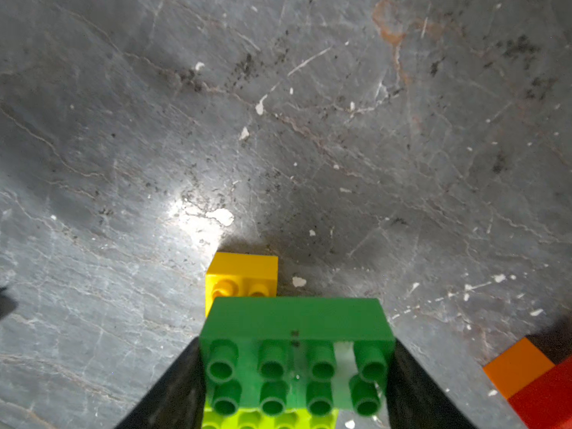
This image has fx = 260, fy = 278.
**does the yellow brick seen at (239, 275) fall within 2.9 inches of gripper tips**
Yep

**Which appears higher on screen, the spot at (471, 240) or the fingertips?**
The spot at (471, 240)

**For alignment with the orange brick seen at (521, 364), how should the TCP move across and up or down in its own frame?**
Right by 5.1 inches; down by 2.3 inches

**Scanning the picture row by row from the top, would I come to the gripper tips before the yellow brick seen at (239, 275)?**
Nope

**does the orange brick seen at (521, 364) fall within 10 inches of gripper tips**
Yep

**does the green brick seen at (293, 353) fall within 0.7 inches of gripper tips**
Yep

